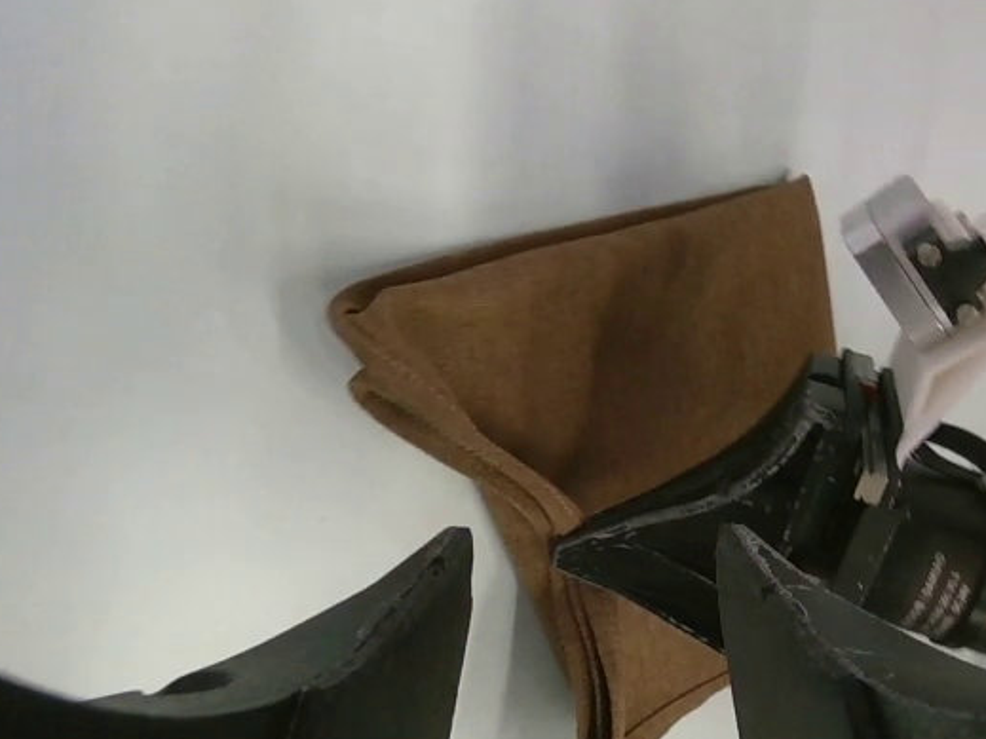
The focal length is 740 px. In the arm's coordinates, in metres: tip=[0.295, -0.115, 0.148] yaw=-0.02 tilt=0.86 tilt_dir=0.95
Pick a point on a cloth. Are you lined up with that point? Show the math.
Cloth: at (576, 363)
Where the gripper would land if it went straight down: (381, 437)
Error right in the image: about 0.080 m
Error up in the image: about 0.022 m
Image right, in the arm's axes = (cos(yaw), sin(yaw)) = (cos(-0.02), sin(-0.02)) = (1.000, -0.020)
Image up, in the arm's axes = (-sin(yaw), cos(yaw)) = (0.020, 1.000)
Move = error right * image right + error up * image up = 0.080 * (1.000, -0.020) + 0.022 * (0.020, 1.000) = (0.080, 0.020) m
New position = tip + move = (0.295, -0.115) + (0.080, 0.020) = (0.375, -0.095) m
Length of the move = sqrt(0.080^2 + 0.020^2) = 0.082 m
Lined up (within 0.02 m)? 0.082 >= 0.02, so no
